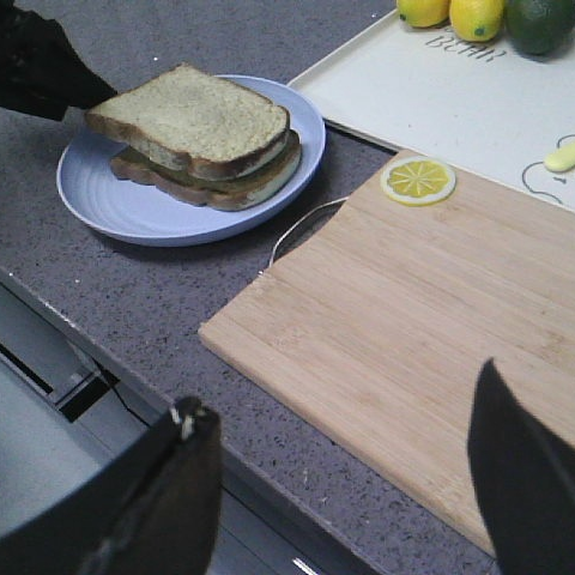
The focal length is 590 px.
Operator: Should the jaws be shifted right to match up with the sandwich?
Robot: no
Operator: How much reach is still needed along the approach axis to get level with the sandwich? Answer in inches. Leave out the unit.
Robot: 14.1
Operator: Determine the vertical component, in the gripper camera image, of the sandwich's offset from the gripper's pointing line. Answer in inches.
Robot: 0.3 up
